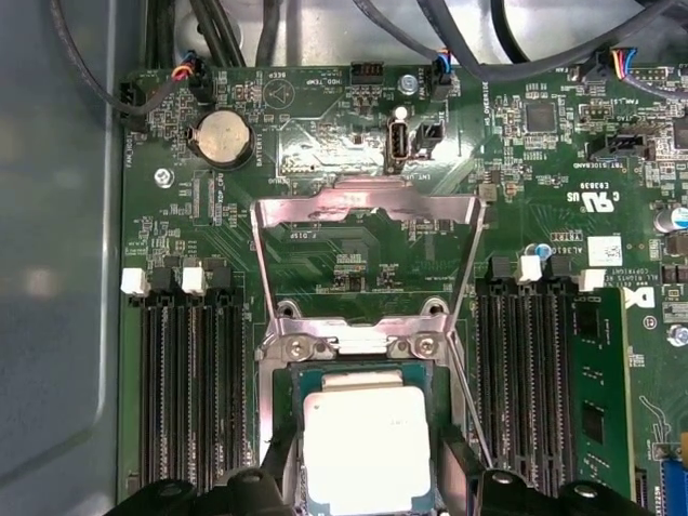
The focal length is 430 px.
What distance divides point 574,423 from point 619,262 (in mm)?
63

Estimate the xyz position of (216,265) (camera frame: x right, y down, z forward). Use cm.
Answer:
(-4.8, 0.3, 16.1)

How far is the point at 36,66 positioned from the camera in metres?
0.12

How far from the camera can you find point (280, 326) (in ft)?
0.52

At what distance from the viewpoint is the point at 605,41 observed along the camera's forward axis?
0.521ft

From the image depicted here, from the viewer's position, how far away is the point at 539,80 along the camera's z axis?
0.17 m

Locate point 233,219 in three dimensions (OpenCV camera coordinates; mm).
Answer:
(-42, -15, 163)

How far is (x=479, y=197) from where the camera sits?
16.4 cm

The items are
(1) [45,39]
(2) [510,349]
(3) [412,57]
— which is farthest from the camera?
(3) [412,57]

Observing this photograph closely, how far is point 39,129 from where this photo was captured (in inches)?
4.78

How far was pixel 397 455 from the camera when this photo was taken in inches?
5.83

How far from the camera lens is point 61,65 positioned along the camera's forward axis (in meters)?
0.13

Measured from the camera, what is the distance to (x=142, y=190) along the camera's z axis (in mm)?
164

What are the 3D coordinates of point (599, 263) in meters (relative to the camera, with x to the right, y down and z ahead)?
(0.098, 0.002, 0.163)

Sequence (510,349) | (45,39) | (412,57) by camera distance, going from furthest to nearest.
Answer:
(412,57) > (510,349) > (45,39)

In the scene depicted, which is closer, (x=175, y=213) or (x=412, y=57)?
(x=175, y=213)

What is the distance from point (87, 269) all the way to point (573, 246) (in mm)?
176

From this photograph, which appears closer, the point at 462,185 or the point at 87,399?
the point at 87,399

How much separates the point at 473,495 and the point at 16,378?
0.401ft

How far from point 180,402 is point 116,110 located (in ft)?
0.37

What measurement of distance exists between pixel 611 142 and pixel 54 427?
0.21 m

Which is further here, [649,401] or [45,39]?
[649,401]
